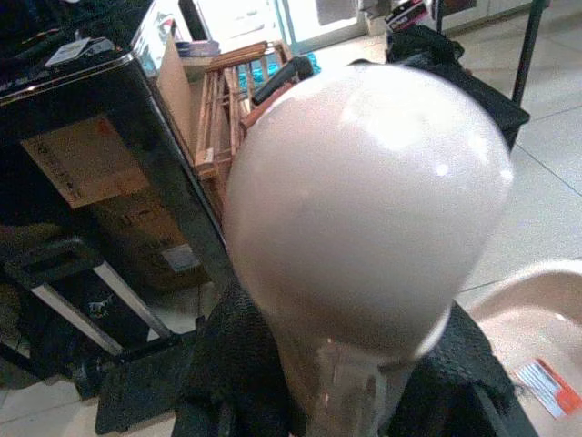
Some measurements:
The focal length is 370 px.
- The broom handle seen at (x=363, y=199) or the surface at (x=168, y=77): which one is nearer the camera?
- the broom handle seen at (x=363, y=199)
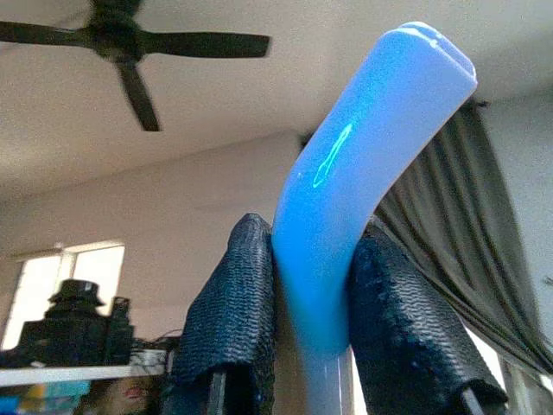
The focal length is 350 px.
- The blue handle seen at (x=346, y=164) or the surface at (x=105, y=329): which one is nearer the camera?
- the blue handle seen at (x=346, y=164)
